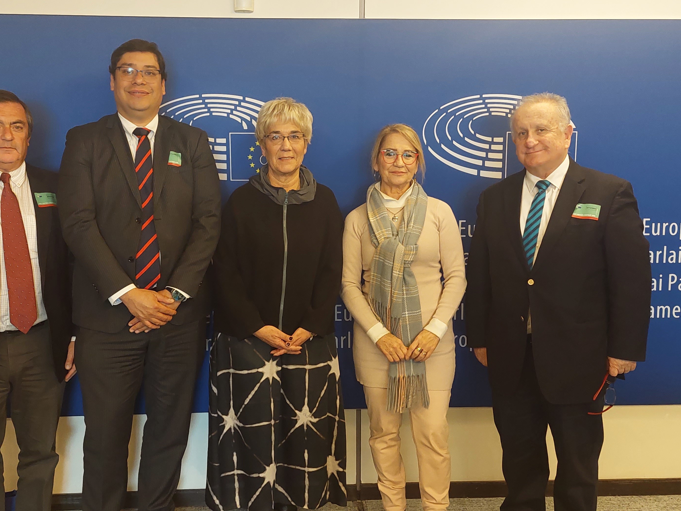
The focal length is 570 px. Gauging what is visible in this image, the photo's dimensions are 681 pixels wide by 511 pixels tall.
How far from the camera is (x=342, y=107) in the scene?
276 centimetres

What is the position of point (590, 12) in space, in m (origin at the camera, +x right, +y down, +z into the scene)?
(1.20, -1.18, 2.92)

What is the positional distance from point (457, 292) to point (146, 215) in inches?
52.8

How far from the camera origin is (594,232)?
2398 millimetres

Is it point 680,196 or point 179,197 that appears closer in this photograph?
point 179,197

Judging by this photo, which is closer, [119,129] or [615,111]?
[119,129]

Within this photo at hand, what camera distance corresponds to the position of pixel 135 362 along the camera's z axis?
2346 millimetres

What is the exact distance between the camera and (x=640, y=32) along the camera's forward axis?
9.58 ft

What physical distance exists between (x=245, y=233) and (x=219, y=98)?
760 mm

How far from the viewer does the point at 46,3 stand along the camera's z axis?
2.52 m

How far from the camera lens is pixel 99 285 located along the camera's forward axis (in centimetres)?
219

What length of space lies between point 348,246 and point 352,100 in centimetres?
74

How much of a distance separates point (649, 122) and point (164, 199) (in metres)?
2.35

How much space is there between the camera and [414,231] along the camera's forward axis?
2.43 m

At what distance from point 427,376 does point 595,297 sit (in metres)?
0.75

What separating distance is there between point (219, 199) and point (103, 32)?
3.30ft

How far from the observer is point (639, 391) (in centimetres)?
312

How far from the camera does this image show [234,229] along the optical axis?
2352 mm

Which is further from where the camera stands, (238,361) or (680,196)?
(680,196)

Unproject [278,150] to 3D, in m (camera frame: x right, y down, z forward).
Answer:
(-0.26, -0.43, 2.33)

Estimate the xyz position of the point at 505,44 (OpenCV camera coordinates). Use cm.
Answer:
(78, -101, 284)
